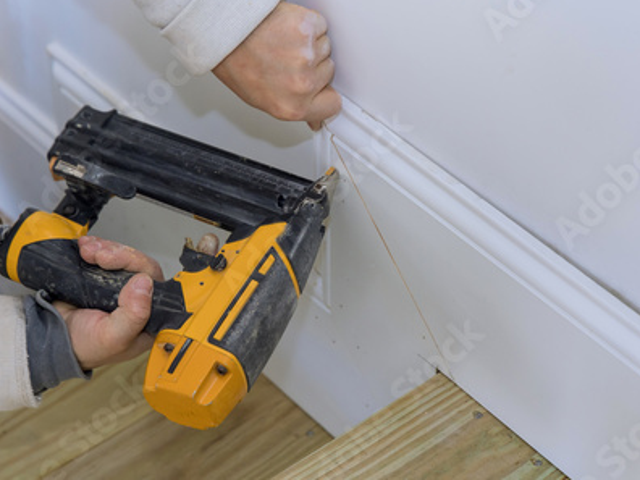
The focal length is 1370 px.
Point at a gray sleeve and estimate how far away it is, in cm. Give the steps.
Location: (49, 346)
Endpoints: (36, 294), (57, 385)
Size in the image = √((57 - 36)² + (385 - 294)²) = 93 px
True size ≈ 7.5 cm
Depth = focal length · true size / size in the image = 1370 · 7.5 / 93 = 110.5 cm
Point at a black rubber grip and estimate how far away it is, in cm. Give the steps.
Location: (92, 283)
Endpoints: (20, 257), (189, 315)
Size in the image = √((189 - 20)² + (315 - 257)²) = 179 px
True size ≈ 14.7 cm
Depth = focal length · true size / size in the image = 1370 · 14.7 / 179 = 112.5 cm
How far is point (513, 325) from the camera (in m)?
1.082
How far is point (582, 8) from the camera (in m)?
0.922
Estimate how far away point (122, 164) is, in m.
1.169
